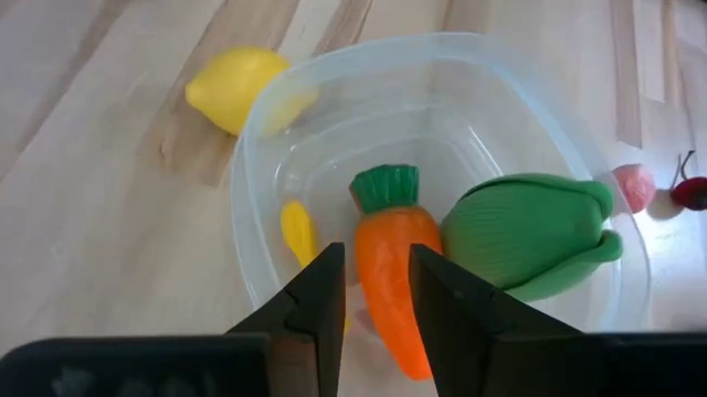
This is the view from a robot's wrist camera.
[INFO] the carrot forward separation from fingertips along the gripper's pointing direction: 3.5 cm.
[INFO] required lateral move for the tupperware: Right.
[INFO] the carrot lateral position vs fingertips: Right 0.7 cm.
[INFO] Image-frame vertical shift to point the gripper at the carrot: Down.
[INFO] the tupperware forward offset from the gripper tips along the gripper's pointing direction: 12.1 cm.
